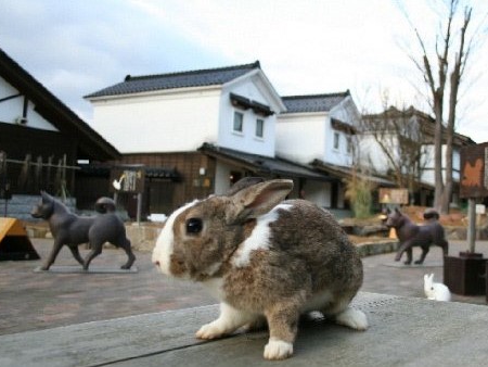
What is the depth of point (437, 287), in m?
4.441
